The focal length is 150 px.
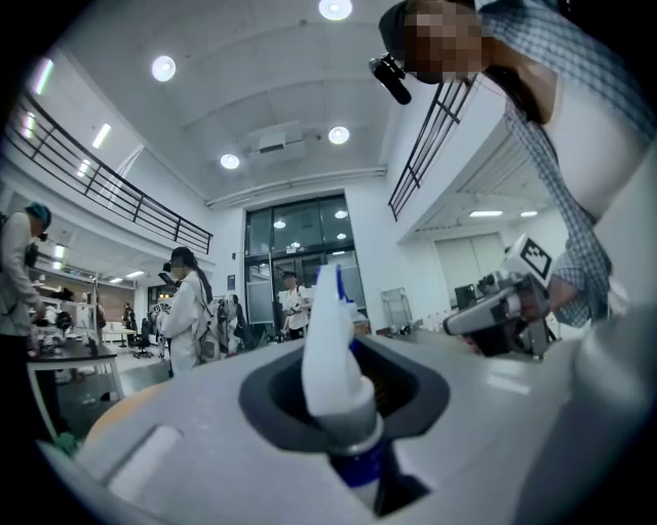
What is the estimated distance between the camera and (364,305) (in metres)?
3.162

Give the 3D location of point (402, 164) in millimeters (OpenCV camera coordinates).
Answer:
(1402, -1933, 2609)

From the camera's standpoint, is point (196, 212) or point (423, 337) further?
point (196, 212)

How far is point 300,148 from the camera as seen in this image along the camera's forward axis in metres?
2.915

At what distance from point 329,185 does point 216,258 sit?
10.866 ft

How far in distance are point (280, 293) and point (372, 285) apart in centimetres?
195.7

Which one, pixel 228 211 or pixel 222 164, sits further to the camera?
pixel 228 211

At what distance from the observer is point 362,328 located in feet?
9.265

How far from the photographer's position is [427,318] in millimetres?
2897

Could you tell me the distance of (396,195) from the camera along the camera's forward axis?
10.346 feet

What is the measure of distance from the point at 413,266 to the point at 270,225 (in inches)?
139.46

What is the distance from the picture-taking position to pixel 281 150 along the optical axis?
9.416 ft

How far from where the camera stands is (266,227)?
145.03 inches

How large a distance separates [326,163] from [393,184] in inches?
67.14

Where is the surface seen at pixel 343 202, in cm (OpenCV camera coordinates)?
(29.2, -153.4, 382.4)

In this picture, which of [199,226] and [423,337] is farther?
[199,226]

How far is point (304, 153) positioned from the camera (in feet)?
10.065

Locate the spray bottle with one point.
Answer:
(329, 360)
